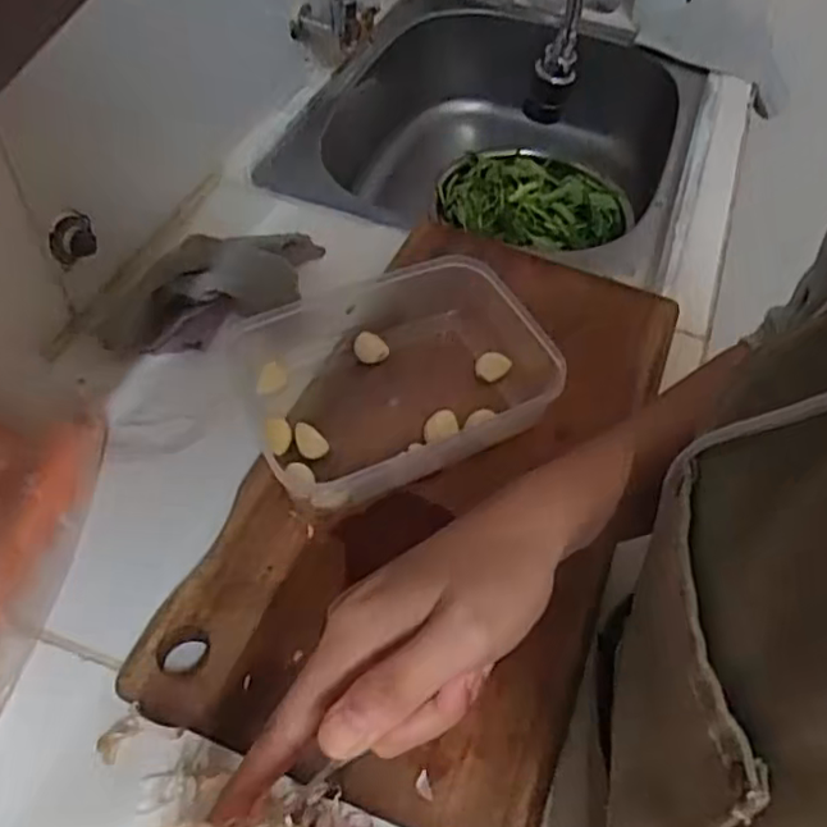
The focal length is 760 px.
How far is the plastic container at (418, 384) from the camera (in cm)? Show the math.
Endpoints: (262, 457), (554, 342)
Physical size ≈ 20.9 cm
Size in the image = √((554 - 262)² + (457 - 342)²) = 314 px
Depth = focal length · physical size / size in the image = 760 · 20.9 / 314 = 50.6 cm
